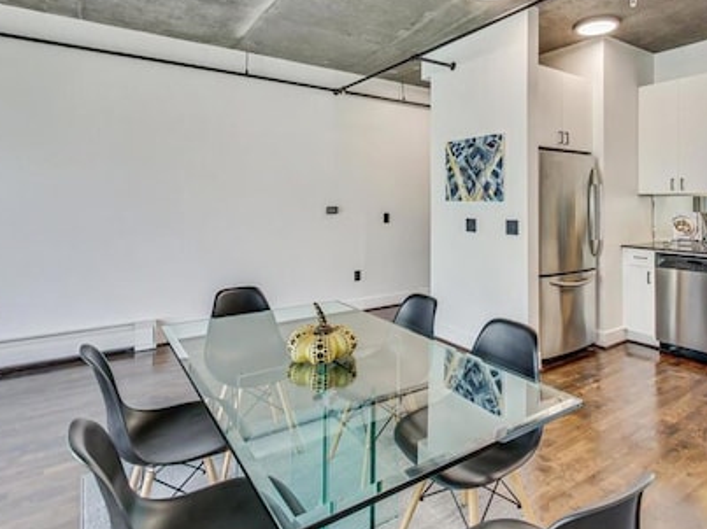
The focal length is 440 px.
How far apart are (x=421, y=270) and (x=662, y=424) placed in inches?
146

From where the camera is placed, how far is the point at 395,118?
568 centimetres

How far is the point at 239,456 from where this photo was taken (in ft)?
4.50

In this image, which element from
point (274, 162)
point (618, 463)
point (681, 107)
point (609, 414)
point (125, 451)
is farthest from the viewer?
point (274, 162)

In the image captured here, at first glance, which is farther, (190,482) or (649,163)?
(649,163)

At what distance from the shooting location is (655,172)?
4073mm

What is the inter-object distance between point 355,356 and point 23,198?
3.37 meters

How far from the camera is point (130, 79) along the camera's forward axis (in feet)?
13.8

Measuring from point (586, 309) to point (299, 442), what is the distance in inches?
131

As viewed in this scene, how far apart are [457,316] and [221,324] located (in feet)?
7.57

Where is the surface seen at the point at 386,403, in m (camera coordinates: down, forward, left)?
(0.53, 1.79, -0.14)

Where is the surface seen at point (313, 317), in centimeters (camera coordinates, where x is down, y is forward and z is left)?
(33, 303, 25)

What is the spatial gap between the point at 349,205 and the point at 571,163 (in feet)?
8.69

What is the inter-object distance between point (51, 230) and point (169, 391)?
182cm

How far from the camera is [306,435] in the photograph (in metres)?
1.61

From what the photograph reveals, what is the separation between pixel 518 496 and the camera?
6.04 ft

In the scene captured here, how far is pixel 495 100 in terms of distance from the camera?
3.63m

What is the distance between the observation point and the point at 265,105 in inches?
190

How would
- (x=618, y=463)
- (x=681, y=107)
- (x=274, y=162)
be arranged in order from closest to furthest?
(x=618, y=463), (x=681, y=107), (x=274, y=162)

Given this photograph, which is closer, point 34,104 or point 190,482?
point 190,482

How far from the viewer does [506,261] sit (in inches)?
145

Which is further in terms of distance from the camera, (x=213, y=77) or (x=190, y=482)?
(x=213, y=77)

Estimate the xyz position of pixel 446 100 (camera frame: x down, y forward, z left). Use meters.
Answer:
(-1.64, 4.20, -0.94)
